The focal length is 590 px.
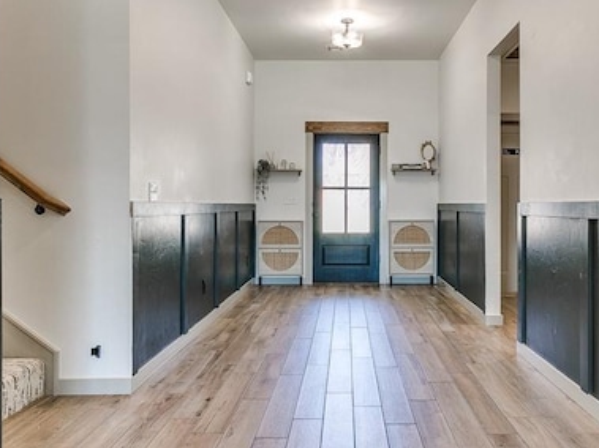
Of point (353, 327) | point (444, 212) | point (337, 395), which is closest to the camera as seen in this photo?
point (337, 395)

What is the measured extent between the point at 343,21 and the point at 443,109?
6.23 ft

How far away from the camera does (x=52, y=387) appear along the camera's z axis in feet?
10.6

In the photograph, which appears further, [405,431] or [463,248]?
[463,248]

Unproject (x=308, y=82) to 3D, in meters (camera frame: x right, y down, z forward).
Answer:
(0.13, -1.81, 7.45)

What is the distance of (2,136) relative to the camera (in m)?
3.20

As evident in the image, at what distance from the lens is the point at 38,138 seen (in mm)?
3186

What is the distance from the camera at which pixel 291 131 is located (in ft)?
24.5

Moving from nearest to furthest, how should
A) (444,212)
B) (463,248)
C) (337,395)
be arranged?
(337,395) → (463,248) → (444,212)

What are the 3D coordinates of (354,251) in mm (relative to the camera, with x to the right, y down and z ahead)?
(734, 356, 7616)

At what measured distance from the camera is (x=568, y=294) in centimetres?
295

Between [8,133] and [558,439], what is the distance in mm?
3031

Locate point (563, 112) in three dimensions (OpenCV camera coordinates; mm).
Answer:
(1423, -600, 2999)

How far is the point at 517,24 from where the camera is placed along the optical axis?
12.6ft

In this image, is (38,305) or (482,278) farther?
(482,278)

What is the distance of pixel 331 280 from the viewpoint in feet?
25.2

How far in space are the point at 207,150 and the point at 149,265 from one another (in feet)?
5.55

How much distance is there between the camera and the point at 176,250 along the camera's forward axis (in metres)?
3.99

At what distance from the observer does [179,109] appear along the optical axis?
409 cm

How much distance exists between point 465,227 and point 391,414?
3.33m

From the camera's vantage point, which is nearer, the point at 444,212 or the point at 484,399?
the point at 484,399

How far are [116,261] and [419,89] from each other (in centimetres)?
520

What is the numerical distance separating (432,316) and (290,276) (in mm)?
2648
